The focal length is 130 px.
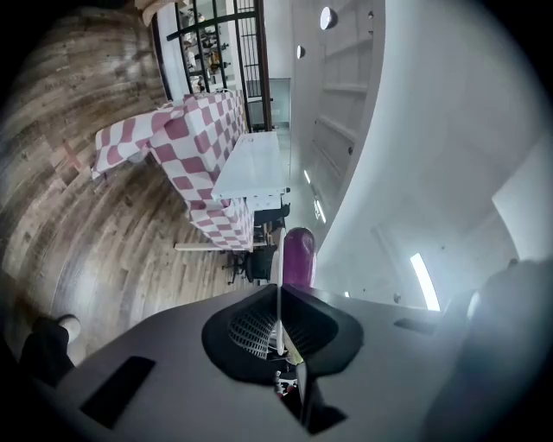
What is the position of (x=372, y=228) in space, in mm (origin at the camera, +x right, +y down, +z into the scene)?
(2516, 201, 2981)

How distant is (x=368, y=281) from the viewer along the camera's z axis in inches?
122.77

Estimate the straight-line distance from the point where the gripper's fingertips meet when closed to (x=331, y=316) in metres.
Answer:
0.057

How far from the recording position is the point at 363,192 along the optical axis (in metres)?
2.082

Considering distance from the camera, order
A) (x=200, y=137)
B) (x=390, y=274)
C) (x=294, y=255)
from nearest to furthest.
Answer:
(x=294, y=255), (x=200, y=137), (x=390, y=274)

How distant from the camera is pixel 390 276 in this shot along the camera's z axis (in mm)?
2383

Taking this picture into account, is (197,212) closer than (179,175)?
No

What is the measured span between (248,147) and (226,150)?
114 millimetres

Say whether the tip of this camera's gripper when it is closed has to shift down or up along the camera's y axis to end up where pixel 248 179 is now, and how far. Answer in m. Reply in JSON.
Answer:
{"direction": "up", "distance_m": 0.197}

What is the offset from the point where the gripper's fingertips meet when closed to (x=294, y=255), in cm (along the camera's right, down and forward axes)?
(1.1, -1.6, 2.8)

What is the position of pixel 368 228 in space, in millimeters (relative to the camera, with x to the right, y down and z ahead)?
(2383, 199, 2995)

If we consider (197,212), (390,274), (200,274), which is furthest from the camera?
(390,274)

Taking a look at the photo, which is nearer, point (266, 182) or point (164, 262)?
point (266, 182)

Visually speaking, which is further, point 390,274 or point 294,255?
point 390,274

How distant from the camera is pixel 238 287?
2531mm

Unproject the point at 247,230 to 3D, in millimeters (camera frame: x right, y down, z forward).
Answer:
(-216, 69, 947)

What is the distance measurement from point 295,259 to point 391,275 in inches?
144.80

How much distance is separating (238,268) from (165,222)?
175.3 centimetres

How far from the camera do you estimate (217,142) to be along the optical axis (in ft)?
1.553

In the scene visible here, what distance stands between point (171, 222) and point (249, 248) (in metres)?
0.804

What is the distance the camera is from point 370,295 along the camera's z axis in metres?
2.984

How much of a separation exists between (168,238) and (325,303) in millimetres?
1372

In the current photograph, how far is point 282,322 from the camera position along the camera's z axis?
99 mm

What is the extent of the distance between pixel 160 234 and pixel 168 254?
19.7 cm

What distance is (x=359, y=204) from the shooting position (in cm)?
232.4

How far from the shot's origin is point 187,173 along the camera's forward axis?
1.436 feet

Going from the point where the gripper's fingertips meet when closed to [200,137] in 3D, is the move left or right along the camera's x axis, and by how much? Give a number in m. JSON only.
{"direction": "left", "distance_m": 0.255}
